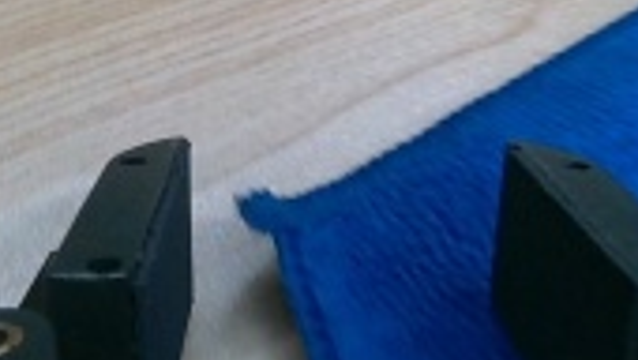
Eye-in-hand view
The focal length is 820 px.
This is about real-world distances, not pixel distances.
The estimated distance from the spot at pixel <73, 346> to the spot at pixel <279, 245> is 53 millimeters.
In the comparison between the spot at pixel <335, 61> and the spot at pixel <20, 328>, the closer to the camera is the spot at pixel <20, 328>.
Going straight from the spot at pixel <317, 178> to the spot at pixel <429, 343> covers 34 millimeters.
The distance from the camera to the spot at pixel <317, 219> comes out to 128 millimeters.
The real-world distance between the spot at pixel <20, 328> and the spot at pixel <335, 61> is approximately 84 millimeters.
